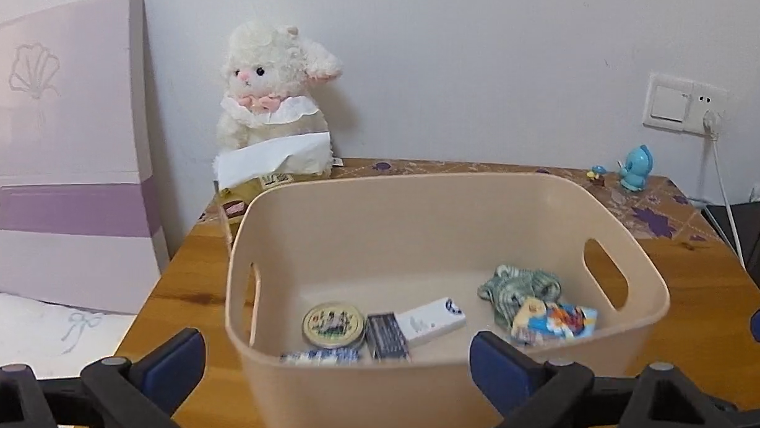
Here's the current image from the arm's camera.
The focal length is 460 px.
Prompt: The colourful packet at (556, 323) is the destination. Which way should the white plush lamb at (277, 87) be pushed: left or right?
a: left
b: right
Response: b: right

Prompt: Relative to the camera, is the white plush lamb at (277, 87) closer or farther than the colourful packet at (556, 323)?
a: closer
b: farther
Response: b: farther

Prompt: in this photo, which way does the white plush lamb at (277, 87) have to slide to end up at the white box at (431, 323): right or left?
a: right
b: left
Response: a: right

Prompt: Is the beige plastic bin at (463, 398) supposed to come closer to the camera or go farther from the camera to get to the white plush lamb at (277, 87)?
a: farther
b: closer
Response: a: farther

